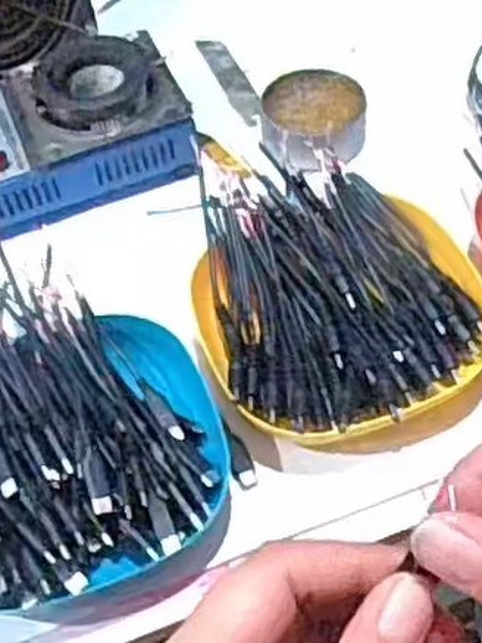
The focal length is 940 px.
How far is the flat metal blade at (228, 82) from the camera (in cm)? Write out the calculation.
Opposite edges: (206, 40), (258, 124)
Actual size ~ 6.6 cm
Apparent size = sqrt((258 - 206)**2 + (124 - 40)**2) = 99 px
Depth = focal length * actual size / apparent size = 940 * 6.6 / 99 = 62.7 cm
